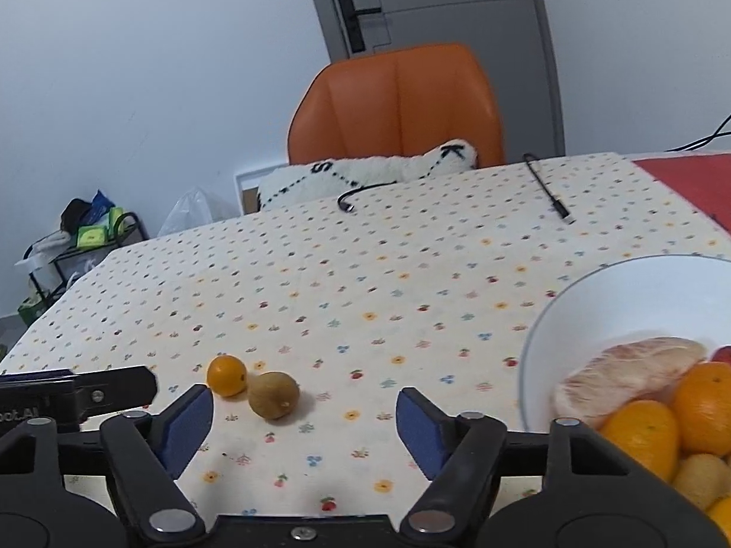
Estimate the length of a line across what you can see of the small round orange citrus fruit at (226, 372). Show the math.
True span ≈ 2.6 cm
Edge pixels: (225, 398), (228, 354)
Span in pixels = √((228 - 225)² + (398 - 354)²) = 44 px
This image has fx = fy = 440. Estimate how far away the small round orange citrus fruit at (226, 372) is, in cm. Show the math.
Depth = focal length · true span / span in pixels = 440 · 2.6 / 44 = 26.0 cm
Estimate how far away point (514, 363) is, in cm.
22.2
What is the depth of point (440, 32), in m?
1.392
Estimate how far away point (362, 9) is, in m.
1.385
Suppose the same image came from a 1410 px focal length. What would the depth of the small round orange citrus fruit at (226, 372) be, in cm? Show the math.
Depth = focal length · true span / span in pixels = 1410 · 2.6 / 44 = 83.3 cm
